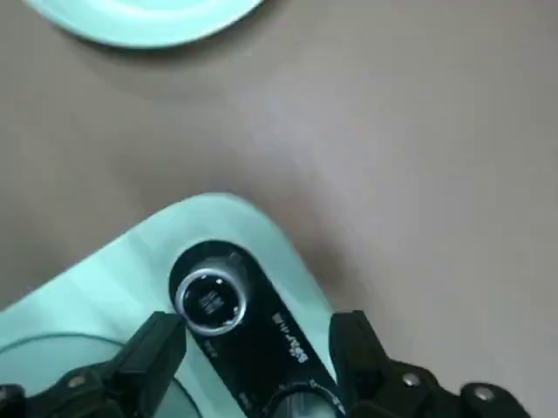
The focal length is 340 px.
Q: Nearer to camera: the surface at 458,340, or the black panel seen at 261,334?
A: black panel seen at 261,334
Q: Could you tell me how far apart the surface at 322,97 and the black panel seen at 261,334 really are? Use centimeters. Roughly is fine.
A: 15
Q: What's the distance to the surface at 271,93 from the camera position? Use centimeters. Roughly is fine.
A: 22
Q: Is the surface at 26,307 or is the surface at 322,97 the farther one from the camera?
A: surface at 322,97
